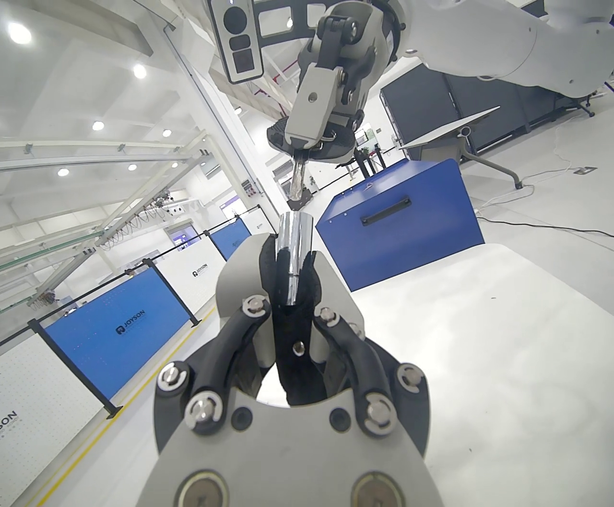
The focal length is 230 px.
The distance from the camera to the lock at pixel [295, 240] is 11.9 cm.
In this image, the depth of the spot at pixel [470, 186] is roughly 260.4 cm.
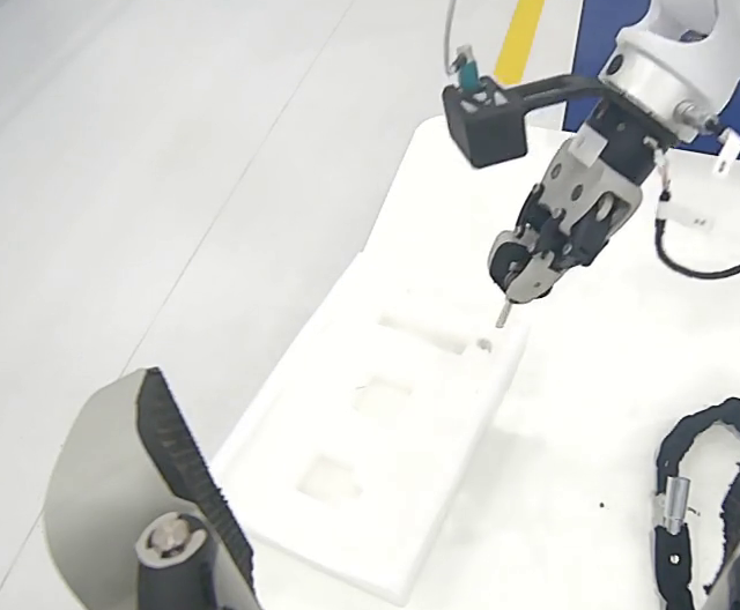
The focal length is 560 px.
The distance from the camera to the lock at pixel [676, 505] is 40.5 cm.
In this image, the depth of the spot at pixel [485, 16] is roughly 216.8 cm.
